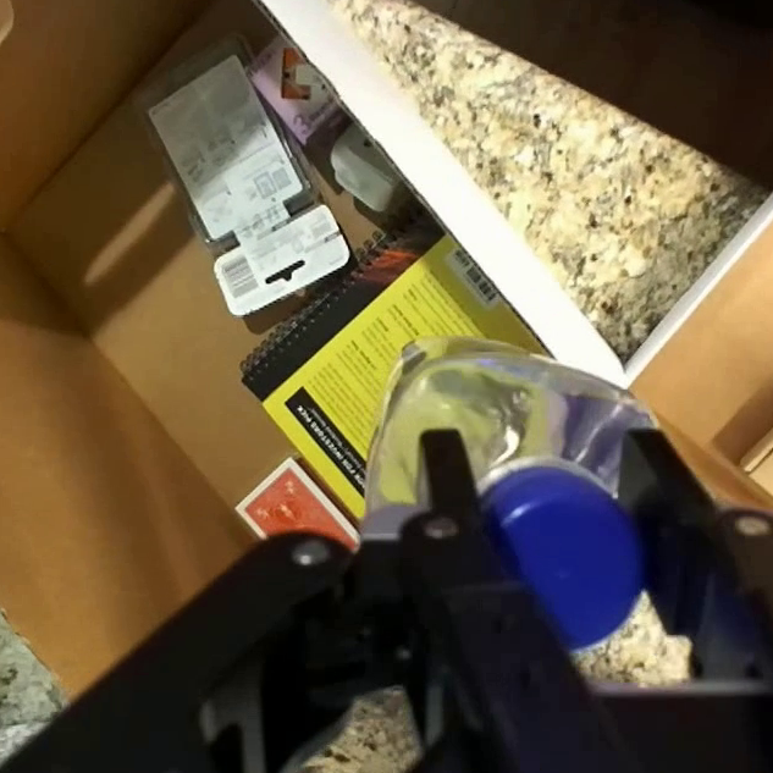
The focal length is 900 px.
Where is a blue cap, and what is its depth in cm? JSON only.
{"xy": [559, 526], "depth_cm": 15.0}
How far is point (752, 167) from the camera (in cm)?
135.0
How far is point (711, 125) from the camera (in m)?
1.348
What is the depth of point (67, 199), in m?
0.696
